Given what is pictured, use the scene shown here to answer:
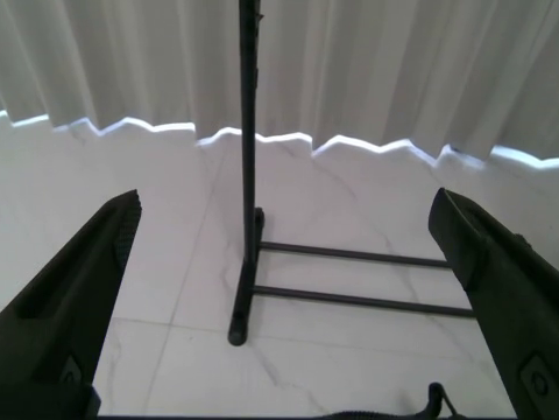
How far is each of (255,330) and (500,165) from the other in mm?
1089

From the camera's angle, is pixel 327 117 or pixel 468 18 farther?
pixel 327 117

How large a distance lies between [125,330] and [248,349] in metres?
0.275

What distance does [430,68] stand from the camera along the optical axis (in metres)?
1.218

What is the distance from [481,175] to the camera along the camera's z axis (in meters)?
1.331

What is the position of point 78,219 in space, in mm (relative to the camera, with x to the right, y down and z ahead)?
(-573, 29, 1033)

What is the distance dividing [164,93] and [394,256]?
958 mm

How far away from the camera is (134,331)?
31.55 inches

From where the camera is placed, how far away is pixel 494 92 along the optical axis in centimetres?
123.2

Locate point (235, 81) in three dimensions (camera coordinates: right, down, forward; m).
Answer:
(-0.150, -0.443, 1.286)

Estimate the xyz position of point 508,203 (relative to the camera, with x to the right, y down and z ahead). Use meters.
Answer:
(0.722, -0.020, 1.226)

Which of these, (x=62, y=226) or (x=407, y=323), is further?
(x=62, y=226)

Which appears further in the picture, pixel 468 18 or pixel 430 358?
pixel 468 18

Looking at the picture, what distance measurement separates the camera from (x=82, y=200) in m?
1.099

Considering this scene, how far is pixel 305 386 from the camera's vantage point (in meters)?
0.747

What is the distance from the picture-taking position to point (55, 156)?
124.3 cm

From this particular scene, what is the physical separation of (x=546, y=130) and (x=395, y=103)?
52.3 cm

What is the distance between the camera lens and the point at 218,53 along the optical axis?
1.224 m

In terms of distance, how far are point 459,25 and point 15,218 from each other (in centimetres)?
139.8

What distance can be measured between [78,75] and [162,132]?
34.2 centimetres

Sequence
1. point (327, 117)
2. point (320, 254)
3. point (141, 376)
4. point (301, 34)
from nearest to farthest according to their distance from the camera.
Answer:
point (141, 376) < point (320, 254) < point (301, 34) < point (327, 117)

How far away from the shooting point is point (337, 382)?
0.760 meters

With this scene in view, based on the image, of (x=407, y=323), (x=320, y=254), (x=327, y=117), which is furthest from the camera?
(x=327, y=117)
